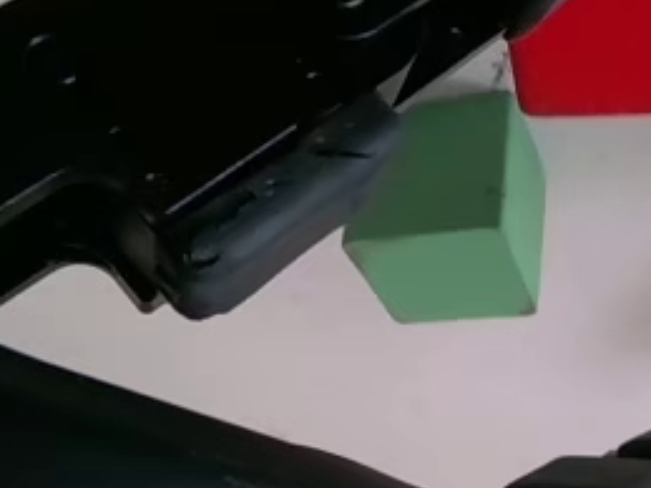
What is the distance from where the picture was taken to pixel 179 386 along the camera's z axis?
0.483 meters

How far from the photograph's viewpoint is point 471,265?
27.3 centimetres

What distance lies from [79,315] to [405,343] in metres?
0.138

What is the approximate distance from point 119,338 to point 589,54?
0.973 feet

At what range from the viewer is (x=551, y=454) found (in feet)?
1.596

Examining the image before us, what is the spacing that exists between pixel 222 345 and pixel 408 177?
189 mm

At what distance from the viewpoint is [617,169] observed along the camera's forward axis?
0.987 ft

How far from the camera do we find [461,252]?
26.8cm

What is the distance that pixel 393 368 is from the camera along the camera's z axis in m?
0.437

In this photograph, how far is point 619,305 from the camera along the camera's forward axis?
363mm

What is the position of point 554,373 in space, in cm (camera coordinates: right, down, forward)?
(9.8, 5.6, 41.6)

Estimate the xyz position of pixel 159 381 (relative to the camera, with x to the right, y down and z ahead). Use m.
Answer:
(-0.077, 0.065, 0.480)

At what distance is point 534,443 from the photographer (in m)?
0.481

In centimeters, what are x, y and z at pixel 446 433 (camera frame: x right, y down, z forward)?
(6.0, 9.5, 48.6)

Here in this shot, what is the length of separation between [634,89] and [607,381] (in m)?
0.237

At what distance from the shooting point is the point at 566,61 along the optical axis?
0.203m
